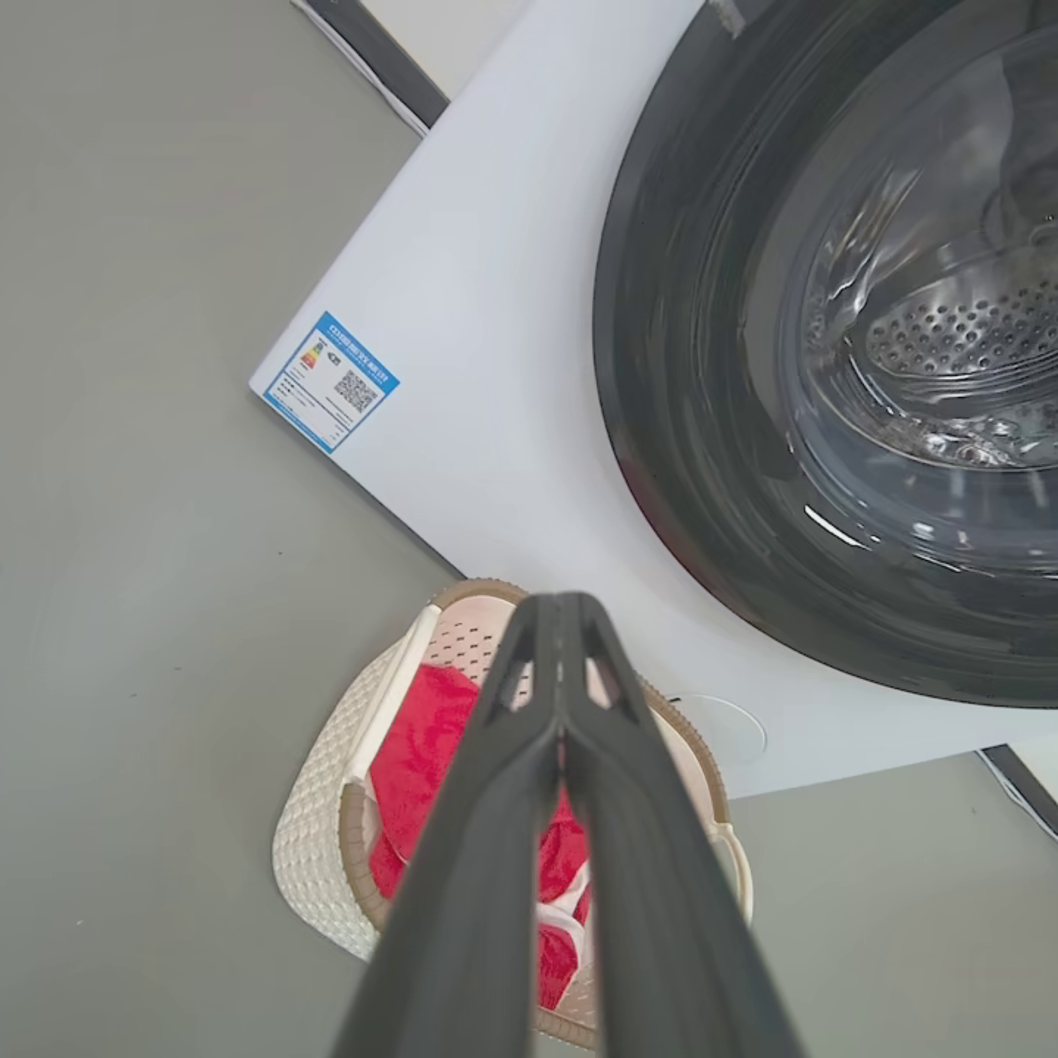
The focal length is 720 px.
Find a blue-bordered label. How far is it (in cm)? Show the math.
Pixel: (332, 384)
Edges: (294, 354), (364, 418)
Size in pixels = sqrt((364 - 294)^2 + (418 - 354)^2) = 95 px
Real size: about 7.1 cm
Depth = focal length * real size / size in pixels = 720 * 7.1 / 95 = 53.8 cm
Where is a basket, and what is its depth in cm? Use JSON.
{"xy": [326, 825], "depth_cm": 38.0}
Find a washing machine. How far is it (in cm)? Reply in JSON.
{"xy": [927, 328], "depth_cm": 41.5}
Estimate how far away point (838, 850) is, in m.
0.87
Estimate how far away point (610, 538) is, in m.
0.55
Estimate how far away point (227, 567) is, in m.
0.52
